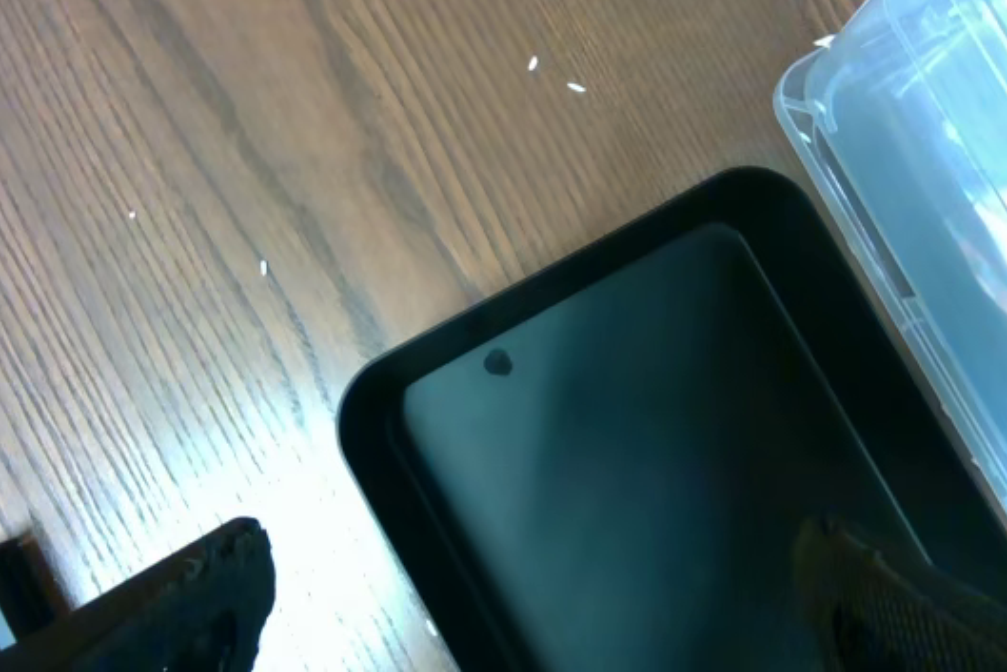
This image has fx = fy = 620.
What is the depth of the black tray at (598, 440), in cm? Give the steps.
True span: about 19.7 cm
Edge pixels: (446, 639), (913, 387)
Span in the image = sqrt((913 - 446)^2 + (639 - 387)^2) = 531 px
Distance from the camera = focal length * true span / span in the image = 620 * 19.7 / 531 = 23.0 cm
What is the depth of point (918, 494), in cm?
24.9
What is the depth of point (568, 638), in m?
0.245
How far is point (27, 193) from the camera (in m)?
0.250
